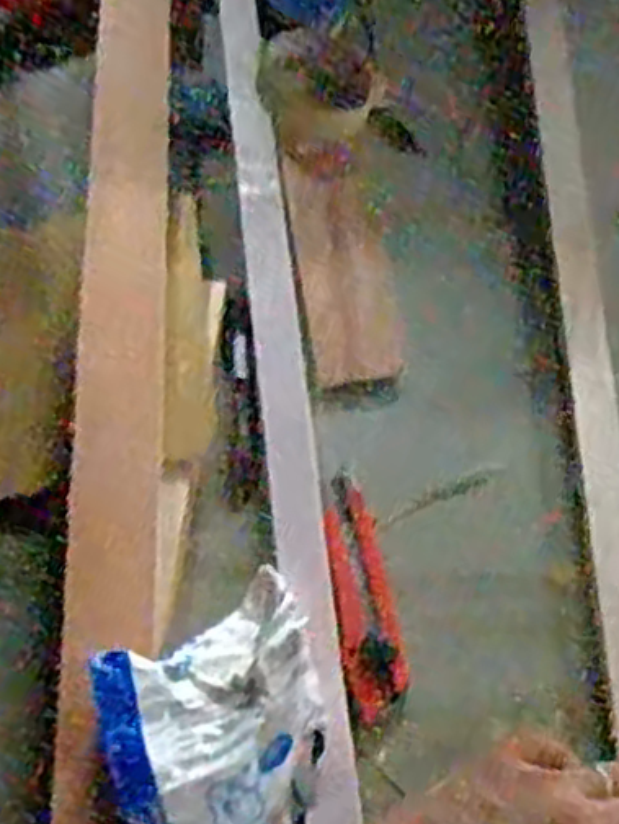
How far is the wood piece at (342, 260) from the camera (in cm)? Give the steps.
Edges: (328, 171), (363, 388)
Real span ≈ 14.8 cm
Span in the image = √((363 − 328)² + (388 − 171)²) = 220 px
Focal length ≈ 1090 px
Distance from the camera = focal length × real span / span in the image = 1090 × 14.8 / 220 = 73.3 cm
